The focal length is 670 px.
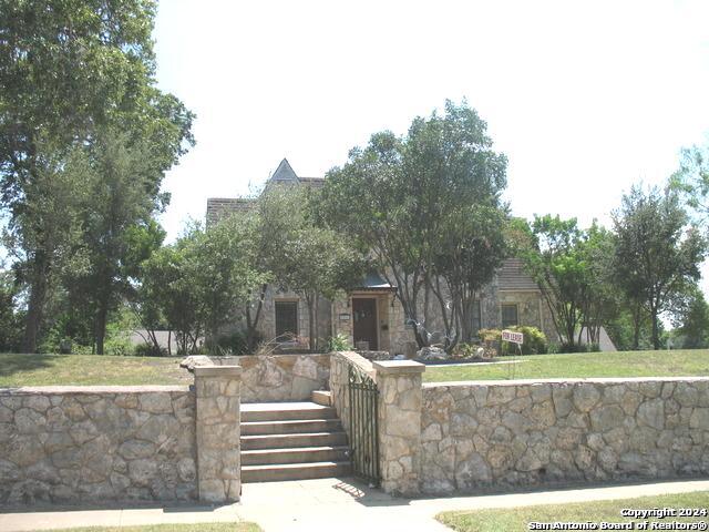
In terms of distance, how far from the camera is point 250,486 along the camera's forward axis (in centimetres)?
838

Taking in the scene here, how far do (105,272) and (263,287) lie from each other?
4.61m

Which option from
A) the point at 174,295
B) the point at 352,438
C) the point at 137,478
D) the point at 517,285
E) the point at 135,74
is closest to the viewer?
the point at 137,478

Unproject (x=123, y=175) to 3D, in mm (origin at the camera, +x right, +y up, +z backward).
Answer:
(-6729, 2630, -19547)

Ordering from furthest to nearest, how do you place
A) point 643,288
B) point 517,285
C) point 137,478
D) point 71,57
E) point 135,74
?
1. point 517,285
2. point 643,288
3. point 135,74
4. point 71,57
5. point 137,478

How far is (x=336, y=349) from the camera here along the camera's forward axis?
57.1ft

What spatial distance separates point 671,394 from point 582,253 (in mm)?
24671

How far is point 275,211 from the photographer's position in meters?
19.2

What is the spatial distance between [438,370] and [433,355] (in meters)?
5.18

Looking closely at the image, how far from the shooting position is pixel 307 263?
1884cm

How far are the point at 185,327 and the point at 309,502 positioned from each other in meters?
11.8

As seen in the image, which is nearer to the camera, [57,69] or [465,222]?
[57,69]

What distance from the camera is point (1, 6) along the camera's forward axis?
10148 millimetres

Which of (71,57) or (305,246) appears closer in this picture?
(71,57)

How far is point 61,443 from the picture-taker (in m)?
7.42

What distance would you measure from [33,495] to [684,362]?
12.9 m

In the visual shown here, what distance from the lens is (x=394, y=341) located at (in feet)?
84.0

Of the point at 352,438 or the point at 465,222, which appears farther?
the point at 465,222

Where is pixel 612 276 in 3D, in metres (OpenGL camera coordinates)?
(9.92, -0.41, -25.84)

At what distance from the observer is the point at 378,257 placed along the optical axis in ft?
73.6

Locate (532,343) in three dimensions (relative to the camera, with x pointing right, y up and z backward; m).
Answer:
(6.77, -2.93, -25.55)

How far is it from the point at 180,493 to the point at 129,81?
9.06 meters

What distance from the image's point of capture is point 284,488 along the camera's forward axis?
8289 millimetres
